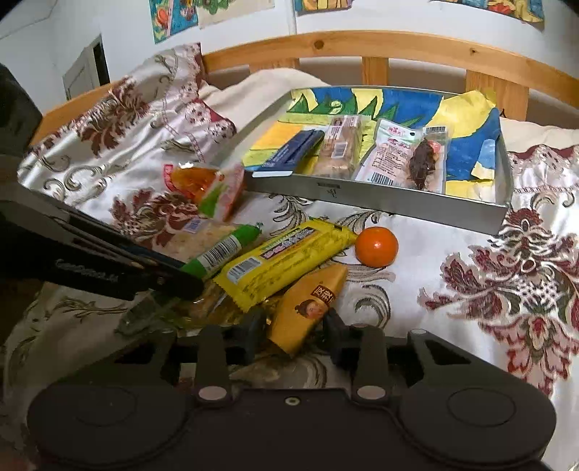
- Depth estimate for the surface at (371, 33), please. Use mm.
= 337
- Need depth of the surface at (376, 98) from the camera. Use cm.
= 36.5
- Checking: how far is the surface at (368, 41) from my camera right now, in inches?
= 13.8
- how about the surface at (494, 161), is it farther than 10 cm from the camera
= yes
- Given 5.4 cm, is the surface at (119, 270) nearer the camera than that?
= no
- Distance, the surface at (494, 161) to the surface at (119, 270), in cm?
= 33.1
